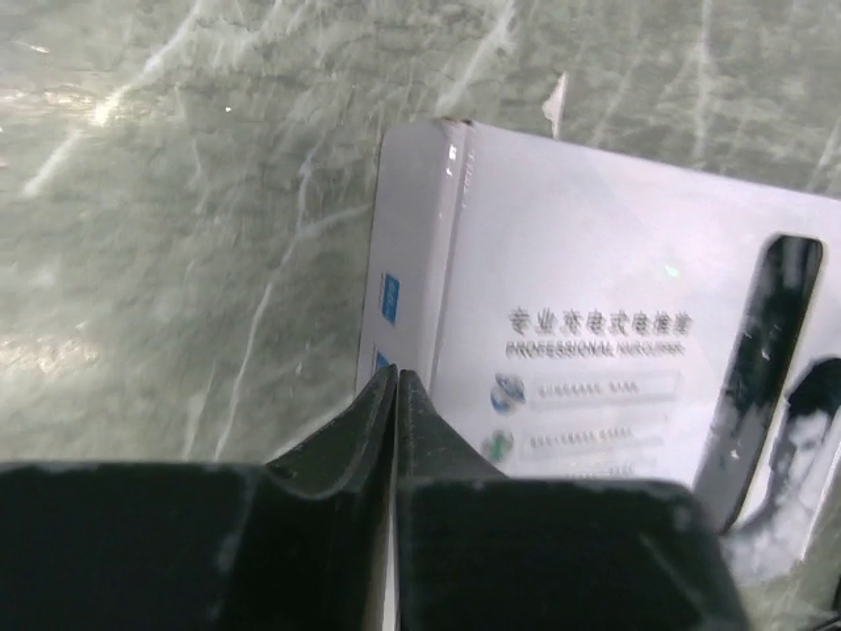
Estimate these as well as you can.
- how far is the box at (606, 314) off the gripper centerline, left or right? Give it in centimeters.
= right by 7.2
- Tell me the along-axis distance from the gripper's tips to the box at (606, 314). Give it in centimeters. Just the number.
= 3.6
